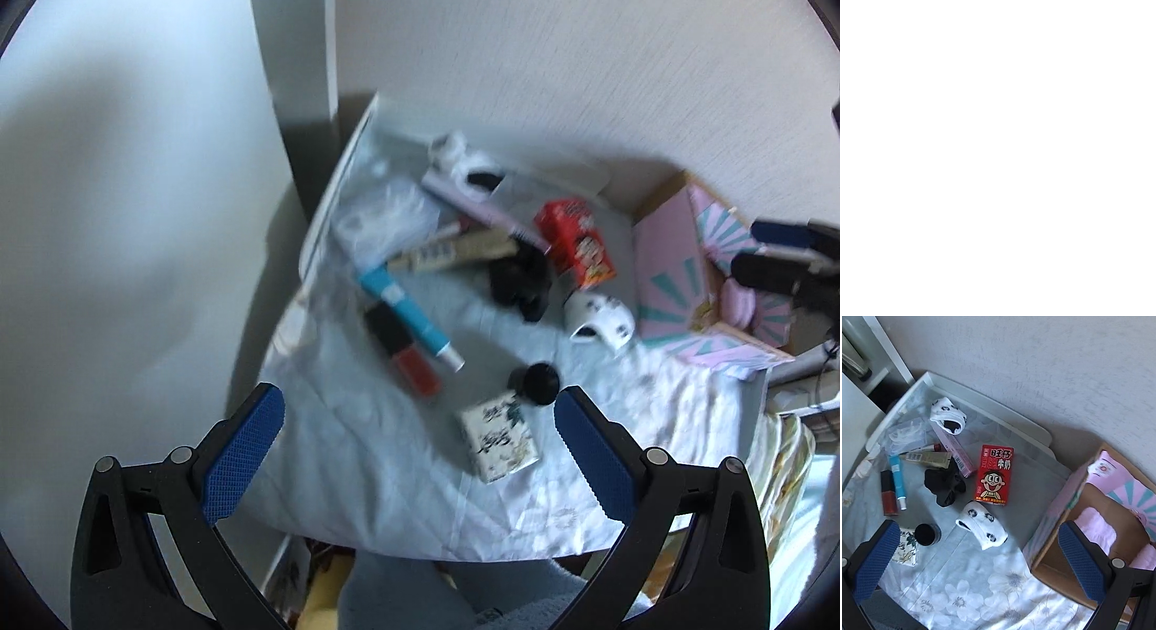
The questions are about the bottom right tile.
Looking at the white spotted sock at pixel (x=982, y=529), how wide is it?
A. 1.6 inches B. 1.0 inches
A. 1.6 inches
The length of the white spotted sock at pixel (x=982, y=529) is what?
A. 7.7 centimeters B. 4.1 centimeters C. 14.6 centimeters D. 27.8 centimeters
A. 7.7 centimeters
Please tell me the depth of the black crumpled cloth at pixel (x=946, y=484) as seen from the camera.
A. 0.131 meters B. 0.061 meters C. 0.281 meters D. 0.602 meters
C. 0.281 meters
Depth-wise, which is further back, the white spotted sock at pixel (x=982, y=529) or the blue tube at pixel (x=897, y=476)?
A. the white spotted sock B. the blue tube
B. the blue tube
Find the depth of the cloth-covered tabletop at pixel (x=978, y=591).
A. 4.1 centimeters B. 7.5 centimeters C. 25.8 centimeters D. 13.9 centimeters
C. 25.8 centimeters
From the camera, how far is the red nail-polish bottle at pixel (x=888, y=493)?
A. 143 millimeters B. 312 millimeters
B. 312 millimeters
